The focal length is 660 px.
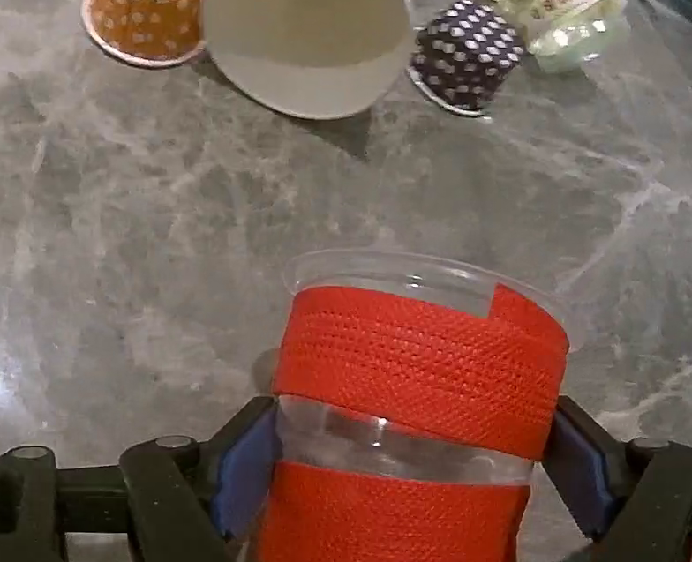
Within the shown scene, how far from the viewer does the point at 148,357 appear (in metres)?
0.175

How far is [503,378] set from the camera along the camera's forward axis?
0.395 feet

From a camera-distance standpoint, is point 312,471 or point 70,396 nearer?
point 312,471

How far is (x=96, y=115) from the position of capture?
0.195 meters

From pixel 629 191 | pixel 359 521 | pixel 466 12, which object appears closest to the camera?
pixel 359 521

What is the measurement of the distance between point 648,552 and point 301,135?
189mm

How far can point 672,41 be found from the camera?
16.99 inches

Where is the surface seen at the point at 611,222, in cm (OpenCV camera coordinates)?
(12.5, -2.7, 29.4)

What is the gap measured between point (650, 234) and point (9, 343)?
0.288m

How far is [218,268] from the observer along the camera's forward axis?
0.195 m

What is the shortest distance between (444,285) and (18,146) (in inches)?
5.35

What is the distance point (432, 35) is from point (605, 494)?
209 millimetres

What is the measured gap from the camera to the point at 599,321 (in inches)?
10.32

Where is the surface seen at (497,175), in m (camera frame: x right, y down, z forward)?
(0.063, -0.044, 0.269)

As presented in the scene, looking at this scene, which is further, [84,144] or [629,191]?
[629,191]

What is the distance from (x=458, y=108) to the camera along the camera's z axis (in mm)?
272

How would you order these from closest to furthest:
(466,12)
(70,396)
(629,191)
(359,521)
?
(359,521)
(70,396)
(466,12)
(629,191)

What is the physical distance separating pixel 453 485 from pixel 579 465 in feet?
0.082

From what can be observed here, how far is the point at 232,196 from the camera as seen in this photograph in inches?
8.15

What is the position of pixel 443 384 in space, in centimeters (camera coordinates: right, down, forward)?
(1.7, 1.9, 11.7)

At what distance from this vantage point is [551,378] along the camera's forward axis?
0.422 feet

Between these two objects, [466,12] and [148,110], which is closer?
[148,110]
